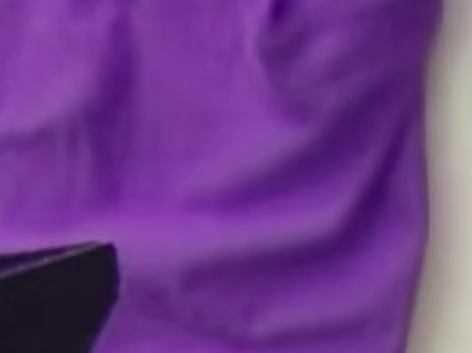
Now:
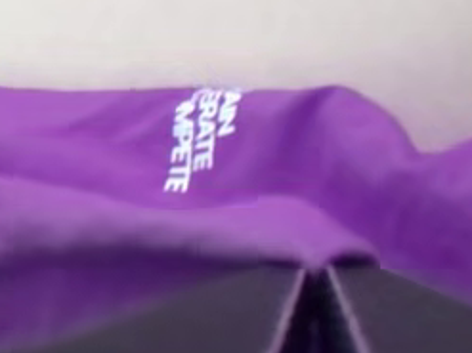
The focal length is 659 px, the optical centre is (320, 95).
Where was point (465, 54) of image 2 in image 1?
out of view
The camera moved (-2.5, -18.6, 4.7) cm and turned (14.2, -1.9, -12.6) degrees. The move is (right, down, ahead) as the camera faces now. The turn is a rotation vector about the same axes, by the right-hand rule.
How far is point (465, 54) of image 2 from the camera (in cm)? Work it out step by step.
Match in image 1: out of view, so can't triangulate
Estimated depth ≈ 20.4 cm
